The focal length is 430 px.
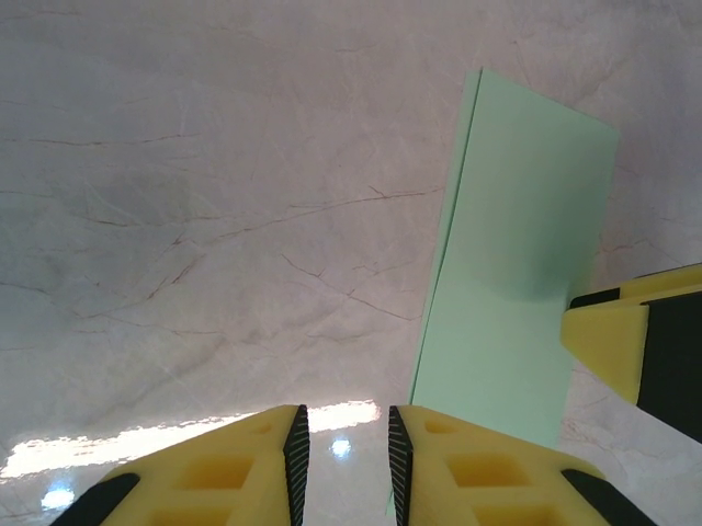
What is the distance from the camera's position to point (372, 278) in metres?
0.17

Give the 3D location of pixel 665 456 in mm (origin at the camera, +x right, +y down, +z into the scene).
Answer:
(205, 123, 273)

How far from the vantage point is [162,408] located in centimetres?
13.9

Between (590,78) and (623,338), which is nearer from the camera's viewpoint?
(623,338)

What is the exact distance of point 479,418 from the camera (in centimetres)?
20.0

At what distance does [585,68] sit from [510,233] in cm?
8.9

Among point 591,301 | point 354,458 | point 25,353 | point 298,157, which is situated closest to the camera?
point 25,353

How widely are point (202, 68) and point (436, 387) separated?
15.1cm

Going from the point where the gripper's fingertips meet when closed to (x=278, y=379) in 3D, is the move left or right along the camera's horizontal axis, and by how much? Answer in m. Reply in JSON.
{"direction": "left", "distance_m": 0.025}

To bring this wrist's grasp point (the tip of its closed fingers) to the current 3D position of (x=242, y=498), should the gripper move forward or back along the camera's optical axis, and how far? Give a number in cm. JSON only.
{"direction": "back", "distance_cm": 3.6}

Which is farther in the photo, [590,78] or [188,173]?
[590,78]

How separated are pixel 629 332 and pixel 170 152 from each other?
6.42 inches

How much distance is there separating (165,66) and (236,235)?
5.5 centimetres

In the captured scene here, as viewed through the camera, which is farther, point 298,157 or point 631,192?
point 631,192

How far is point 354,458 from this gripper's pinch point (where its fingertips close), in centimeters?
9.1

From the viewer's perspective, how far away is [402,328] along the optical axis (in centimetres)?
17.5

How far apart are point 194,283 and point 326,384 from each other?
6.2 centimetres

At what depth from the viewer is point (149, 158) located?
12.9 cm

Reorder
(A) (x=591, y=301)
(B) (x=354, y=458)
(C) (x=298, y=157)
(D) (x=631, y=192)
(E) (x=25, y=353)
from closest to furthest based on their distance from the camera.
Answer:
(E) (x=25, y=353)
(C) (x=298, y=157)
(B) (x=354, y=458)
(A) (x=591, y=301)
(D) (x=631, y=192)

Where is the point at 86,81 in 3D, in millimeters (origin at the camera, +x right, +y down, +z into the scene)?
(-73, -52, 120)

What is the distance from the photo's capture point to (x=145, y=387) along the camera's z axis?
5.37 inches

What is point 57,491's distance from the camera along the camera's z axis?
129 mm

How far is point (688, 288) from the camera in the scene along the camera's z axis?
14.5 centimetres

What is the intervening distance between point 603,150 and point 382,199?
0.13 meters

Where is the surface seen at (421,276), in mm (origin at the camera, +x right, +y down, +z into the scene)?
(31, 5, 176)

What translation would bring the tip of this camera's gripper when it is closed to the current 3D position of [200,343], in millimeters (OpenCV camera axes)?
(-49, -9, 49)

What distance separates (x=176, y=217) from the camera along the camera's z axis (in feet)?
0.44
